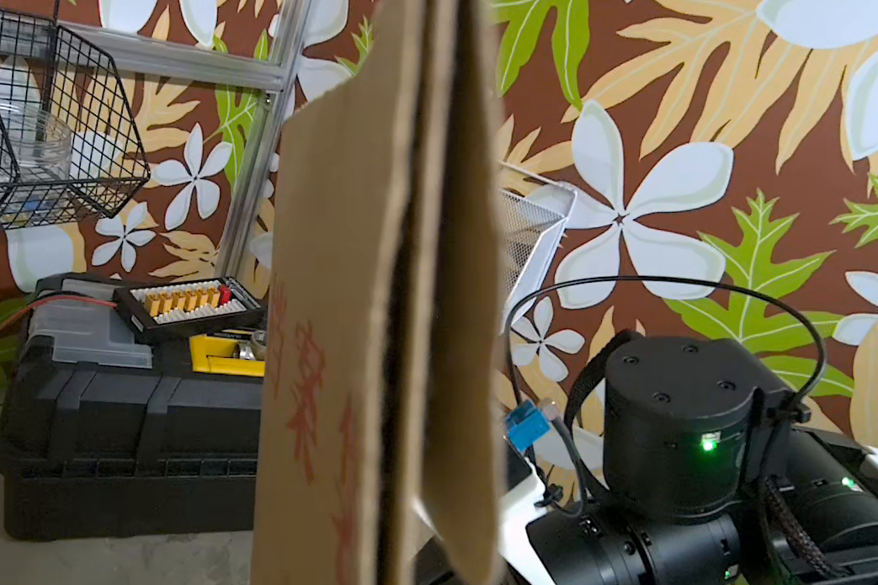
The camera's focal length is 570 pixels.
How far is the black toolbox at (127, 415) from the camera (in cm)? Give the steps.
True span ≈ 18.8 cm
Opposite edges: (119, 535), (133, 336)
Apparent span = √((133 − 119)² + (535 − 336)²) = 199 px
Depth = focal length × true span / apparent span = 570 × 18.8 / 199 = 53.8 cm
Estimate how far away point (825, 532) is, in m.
0.252
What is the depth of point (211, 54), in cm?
68.8
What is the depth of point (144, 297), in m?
0.556
